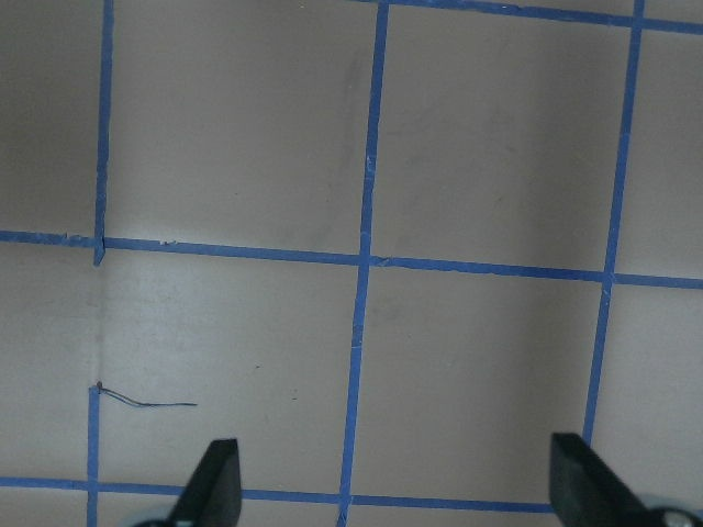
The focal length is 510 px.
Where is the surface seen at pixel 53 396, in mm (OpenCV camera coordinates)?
(-288, 128, 488)

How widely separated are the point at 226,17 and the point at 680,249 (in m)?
0.481

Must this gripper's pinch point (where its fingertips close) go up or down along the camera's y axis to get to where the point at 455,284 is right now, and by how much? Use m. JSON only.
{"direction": "up", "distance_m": 0.037}

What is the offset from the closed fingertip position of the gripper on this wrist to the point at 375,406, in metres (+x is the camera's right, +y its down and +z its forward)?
(0.009, 0.083, 0.341)

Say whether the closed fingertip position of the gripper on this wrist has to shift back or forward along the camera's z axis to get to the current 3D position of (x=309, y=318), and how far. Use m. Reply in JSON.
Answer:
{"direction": "forward", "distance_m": 0.329}

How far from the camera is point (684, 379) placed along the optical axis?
20.11 inches

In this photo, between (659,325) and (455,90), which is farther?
(659,325)

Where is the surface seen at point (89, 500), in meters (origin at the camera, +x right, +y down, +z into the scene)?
(-0.259, 0.232, 0.499)

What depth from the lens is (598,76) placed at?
0.476m

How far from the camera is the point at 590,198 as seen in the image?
19.20 inches

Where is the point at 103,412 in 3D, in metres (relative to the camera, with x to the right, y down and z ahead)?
(-0.241, 0.143, 0.491)

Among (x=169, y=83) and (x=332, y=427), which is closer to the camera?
(x=169, y=83)

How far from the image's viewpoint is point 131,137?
465mm

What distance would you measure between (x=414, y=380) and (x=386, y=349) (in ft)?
0.138

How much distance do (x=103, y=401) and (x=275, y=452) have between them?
17.2 cm

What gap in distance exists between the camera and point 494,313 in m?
0.496

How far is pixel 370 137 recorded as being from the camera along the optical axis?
1.554 ft

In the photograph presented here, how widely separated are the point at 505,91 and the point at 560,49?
63 mm

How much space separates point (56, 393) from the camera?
0.487m

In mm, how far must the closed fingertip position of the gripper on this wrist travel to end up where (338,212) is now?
338

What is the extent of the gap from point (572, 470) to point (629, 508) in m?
0.020

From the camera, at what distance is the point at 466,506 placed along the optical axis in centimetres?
51.6

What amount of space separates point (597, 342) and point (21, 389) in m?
0.559

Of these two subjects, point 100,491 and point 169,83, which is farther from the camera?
point 100,491

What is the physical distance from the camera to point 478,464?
51.2cm
